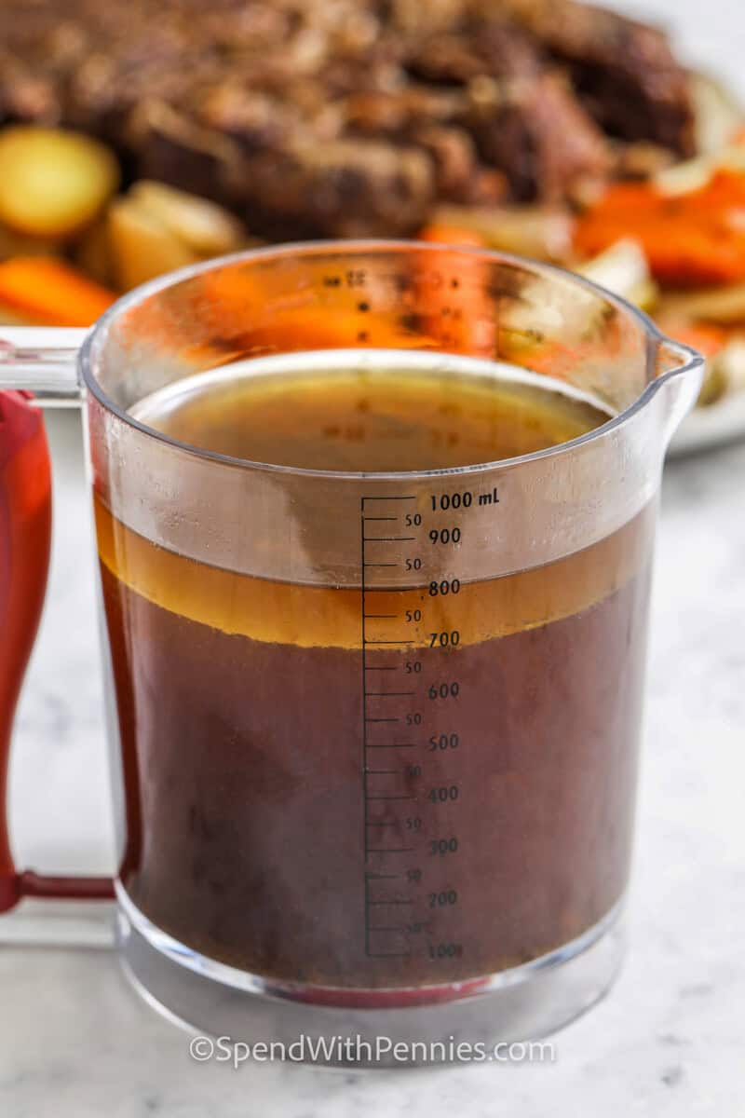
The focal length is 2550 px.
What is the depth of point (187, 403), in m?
0.51
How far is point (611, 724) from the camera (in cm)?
47.9
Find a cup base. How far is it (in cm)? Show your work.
Position in the image: (376, 1027)
Edge pixels: (130, 982), (591, 1004)
Apparent size = √((591 − 130)² + (1004 − 982)²) = 462 px
Real size ≈ 8.9 cm
Distance from the camera = focal length × real size ÷ apparent size = 2550 × 8.9 ÷ 462 = 49.1 cm
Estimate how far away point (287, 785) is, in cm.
46.2
